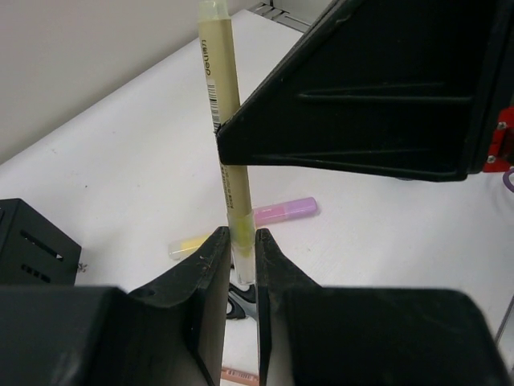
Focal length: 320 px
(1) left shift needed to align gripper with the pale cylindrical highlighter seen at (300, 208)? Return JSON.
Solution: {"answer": false}
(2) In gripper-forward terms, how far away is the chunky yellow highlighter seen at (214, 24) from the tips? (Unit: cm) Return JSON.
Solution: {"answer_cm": 2.3}
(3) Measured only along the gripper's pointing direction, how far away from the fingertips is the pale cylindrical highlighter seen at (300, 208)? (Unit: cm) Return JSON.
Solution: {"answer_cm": 17.9}
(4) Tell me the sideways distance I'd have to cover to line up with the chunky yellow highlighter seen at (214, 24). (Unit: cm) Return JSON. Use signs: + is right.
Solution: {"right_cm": -0.7}
